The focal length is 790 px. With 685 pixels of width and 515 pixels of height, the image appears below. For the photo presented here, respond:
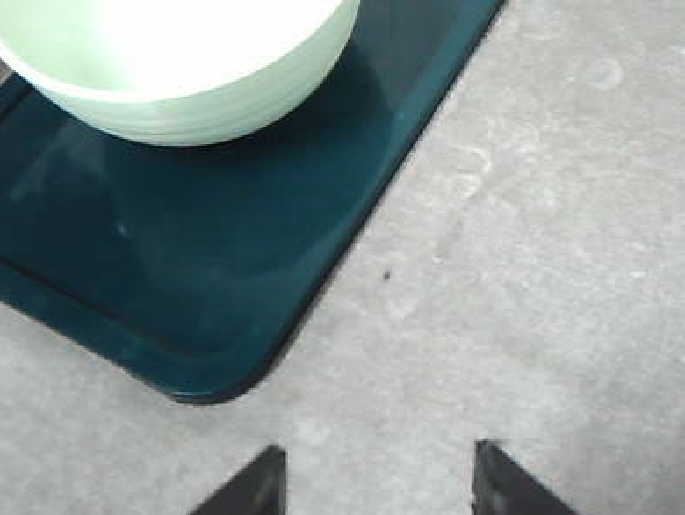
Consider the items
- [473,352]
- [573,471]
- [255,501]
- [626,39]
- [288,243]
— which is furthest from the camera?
[626,39]

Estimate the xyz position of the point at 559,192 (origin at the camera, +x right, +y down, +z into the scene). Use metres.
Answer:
(0.077, -0.023, 0.280)

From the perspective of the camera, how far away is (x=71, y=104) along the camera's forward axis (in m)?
0.258

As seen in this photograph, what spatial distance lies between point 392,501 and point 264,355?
0.202 feet

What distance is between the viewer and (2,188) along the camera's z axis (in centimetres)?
31.1

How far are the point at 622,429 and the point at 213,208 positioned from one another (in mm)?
160

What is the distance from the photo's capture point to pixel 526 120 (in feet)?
0.973

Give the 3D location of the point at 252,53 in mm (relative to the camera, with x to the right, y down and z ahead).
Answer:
(-36, -81, 322)

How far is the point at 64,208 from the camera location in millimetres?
303

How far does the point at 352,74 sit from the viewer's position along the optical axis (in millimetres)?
315

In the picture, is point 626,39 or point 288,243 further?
point 626,39

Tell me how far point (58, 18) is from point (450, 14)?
0.149 meters

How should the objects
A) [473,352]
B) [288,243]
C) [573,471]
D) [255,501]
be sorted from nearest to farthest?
[255,501]
[573,471]
[473,352]
[288,243]

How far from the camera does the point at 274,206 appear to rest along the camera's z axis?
290mm

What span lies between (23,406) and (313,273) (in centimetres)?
10.6

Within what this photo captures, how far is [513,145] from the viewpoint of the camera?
0.292m

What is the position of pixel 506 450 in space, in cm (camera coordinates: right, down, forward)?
(5.0, 5.9, 23.9)

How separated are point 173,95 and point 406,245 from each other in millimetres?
93

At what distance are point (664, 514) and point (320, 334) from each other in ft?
0.390

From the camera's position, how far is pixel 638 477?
0.230 m

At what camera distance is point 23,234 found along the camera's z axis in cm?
29.9

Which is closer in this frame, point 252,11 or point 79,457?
point 79,457

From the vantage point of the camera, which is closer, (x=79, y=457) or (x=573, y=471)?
(x=573, y=471)
